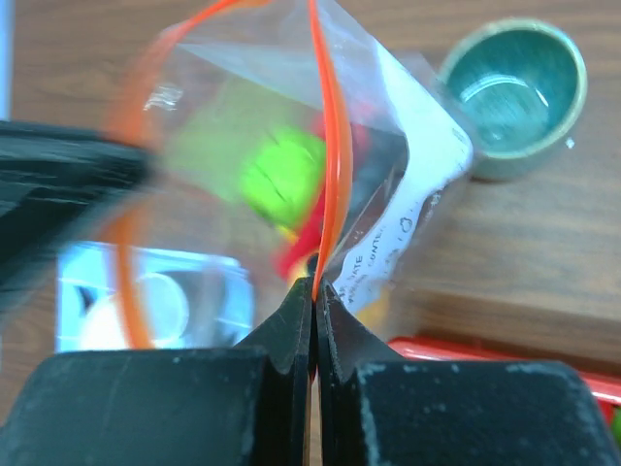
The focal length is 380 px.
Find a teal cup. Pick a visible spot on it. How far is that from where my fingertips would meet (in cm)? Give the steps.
Where the fingertips would meet: pixel (314, 285), depth ~ 14.9 cm
Teal cup: pixel (514, 91), depth ~ 32.0 cm
Forward = object depth - fingertip depth = 32.0 - 14.9 = 17.1 cm
Right of the fingertips ~ 16.8 cm
Down from the fingertips ~ -14.3 cm
Total distance = sqrt(forward**2 + right**2 + down**2) = sqrt(17.1**2 + 16.8**2 + (-14.3)**2) = 27.9 cm
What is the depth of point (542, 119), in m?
0.313
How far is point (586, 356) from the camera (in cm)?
31.6
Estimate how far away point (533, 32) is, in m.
0.256
